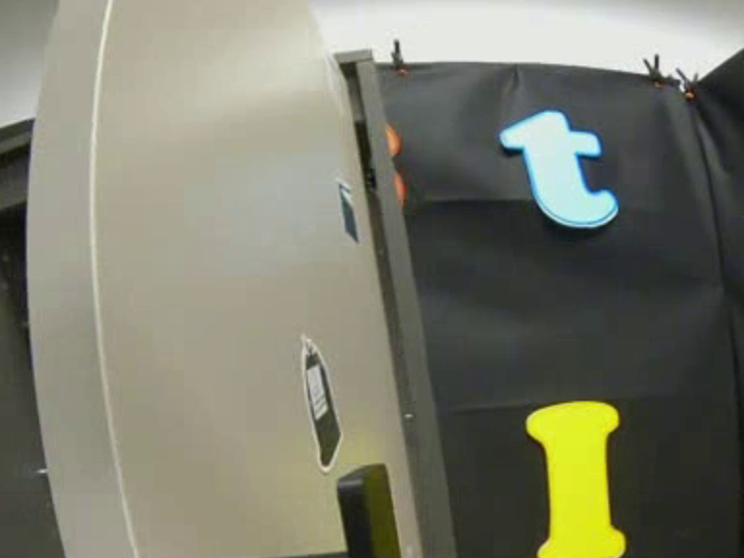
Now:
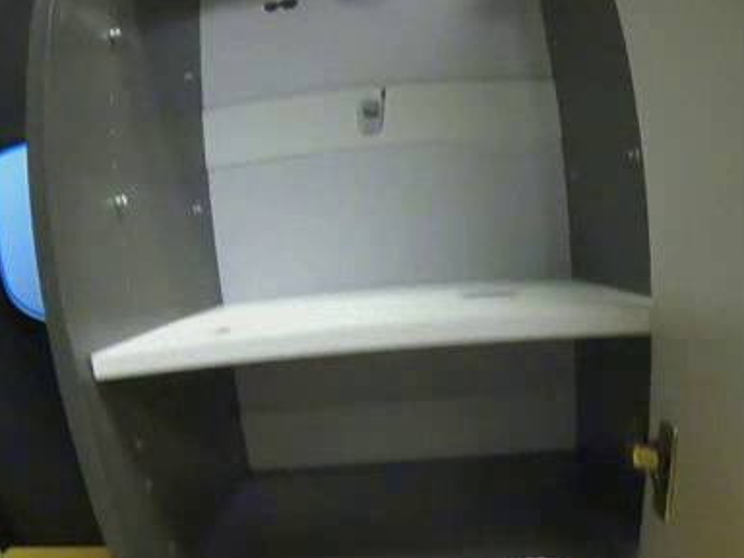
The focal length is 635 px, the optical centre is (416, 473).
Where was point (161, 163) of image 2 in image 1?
hidden
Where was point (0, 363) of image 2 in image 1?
out of view
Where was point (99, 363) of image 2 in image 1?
out of view
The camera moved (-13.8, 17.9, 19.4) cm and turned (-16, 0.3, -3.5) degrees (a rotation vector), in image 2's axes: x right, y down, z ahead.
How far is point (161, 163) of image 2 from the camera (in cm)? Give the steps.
Same point in image 1: hidden, so can't triangulate
Estimated depth ≈ 42.7 cm
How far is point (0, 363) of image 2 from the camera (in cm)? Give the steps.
Same point in image 1: out of view, so can't triangulate
Estimated depth ≈ 64.4 cm
